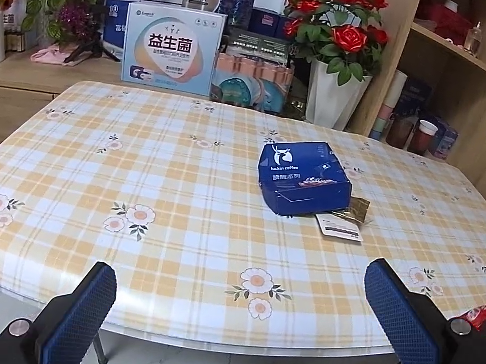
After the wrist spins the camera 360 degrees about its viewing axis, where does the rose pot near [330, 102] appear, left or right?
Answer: right
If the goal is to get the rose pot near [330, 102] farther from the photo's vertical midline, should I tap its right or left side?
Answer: left
